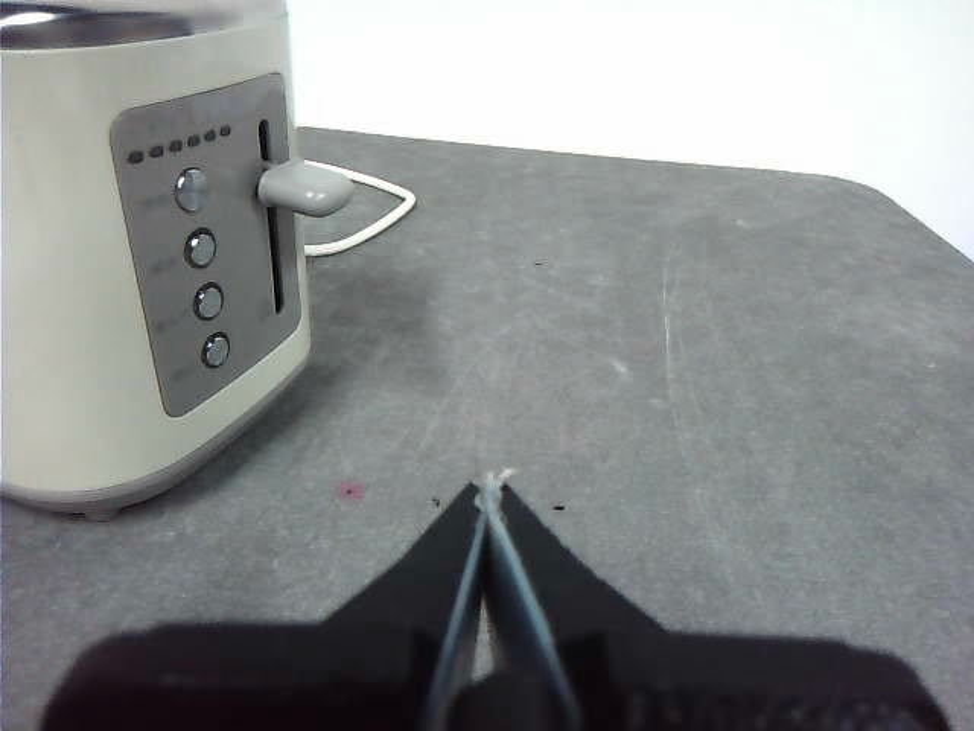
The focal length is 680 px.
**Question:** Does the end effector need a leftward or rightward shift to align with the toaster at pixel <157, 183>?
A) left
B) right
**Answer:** A) left

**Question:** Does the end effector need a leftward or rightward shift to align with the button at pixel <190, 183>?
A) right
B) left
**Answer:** B) left

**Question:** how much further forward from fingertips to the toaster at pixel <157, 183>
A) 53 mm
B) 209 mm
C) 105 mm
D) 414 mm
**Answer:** C) 105 mm

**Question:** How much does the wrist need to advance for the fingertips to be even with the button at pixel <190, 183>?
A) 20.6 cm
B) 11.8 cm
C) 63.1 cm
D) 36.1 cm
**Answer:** B) 11.8 cm

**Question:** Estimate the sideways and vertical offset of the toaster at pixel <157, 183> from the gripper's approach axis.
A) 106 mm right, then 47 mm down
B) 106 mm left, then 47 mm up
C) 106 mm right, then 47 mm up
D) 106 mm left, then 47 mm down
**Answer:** B) 106 mm left, then 47 mm up

